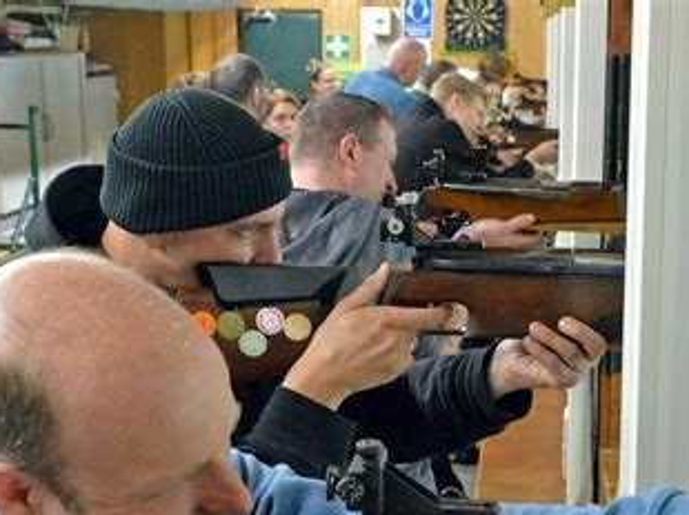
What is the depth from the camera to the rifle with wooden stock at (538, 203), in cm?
235.7
